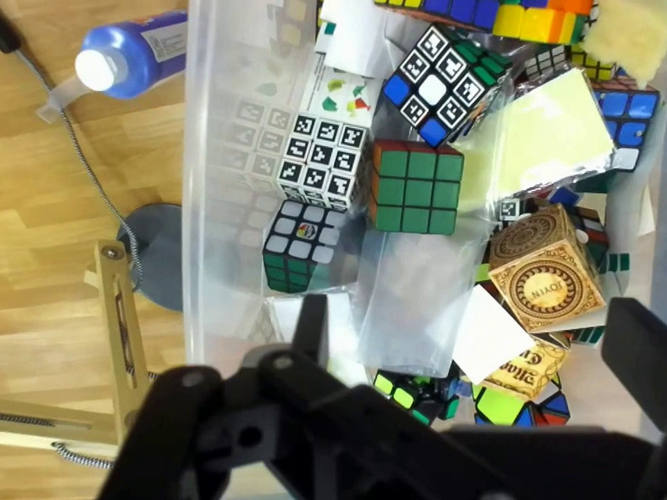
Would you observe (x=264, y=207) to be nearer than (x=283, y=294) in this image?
Yes

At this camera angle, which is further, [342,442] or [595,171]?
[595,171]

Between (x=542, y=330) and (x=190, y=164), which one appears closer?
(x=190, y=164)

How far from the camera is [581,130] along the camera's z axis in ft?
1.087

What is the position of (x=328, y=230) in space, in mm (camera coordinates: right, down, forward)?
(-3, -15, 385)

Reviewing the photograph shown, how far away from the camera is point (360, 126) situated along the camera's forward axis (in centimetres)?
36.8

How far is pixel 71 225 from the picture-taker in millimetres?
643

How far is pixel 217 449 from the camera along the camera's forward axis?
0.373 ft

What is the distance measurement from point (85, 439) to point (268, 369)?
14.19 inches

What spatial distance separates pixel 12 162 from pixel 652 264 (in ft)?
2.156

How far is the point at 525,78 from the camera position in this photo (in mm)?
365

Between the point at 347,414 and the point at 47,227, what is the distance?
2.176 ft

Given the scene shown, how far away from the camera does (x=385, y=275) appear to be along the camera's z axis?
1.249 ft

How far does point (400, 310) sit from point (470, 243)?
0.243 feet

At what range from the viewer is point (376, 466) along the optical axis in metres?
0.081

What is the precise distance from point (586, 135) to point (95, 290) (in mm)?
611

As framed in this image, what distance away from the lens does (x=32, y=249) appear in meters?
0.674

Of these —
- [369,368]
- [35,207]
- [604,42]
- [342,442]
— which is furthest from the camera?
[35,207]

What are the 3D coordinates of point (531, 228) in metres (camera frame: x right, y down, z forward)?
(0.141, -0.015, 0.352)

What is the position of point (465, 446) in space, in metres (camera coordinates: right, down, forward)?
(0.024, 0.035, 0.089)

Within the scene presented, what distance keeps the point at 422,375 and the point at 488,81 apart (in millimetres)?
223

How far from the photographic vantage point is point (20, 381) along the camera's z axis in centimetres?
80.7

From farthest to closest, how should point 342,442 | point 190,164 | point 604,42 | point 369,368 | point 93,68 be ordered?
point 369,368 → point 93,68 → point 604,42 → point 190,164 → point 342,442
